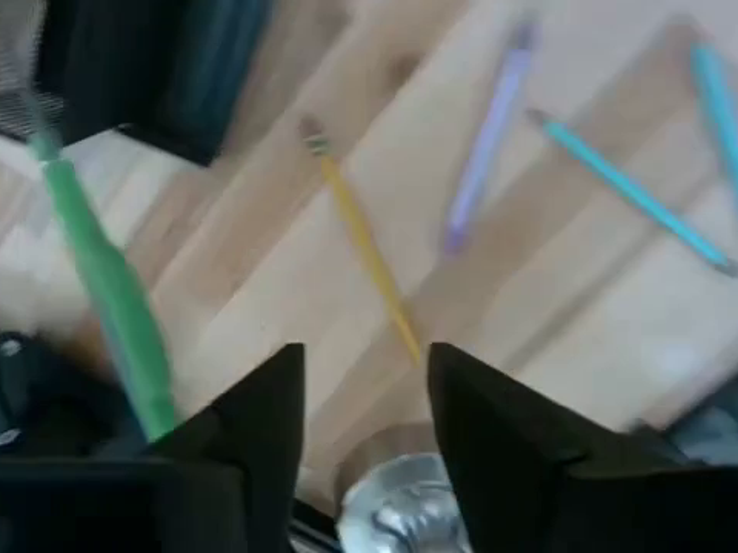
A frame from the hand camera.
1. the camera and the point at <655, 500> more than 9.7cm apart? Write 1 for yes and 0 for no.
0
2. At what distance from the camera does the point at <506, 509> appear? No need to be exact.
7cm
3. How far are the point at <149, 139> and the point at <680, 334> from each other? No need to be exact.
38cm
4. When you look at this picture and think about how far things are from the camera, which would you say is nearer, the point at <680, 334> or the point at <42, 238>?
The point at <42, 238>
5. Please tell me the depth of the point at <149, 139> as seen from the camera. No need to be exact.
27cm
6. From the point at <174, 251>, how far is the point at <655, 500>? No need to be exact.
30cm
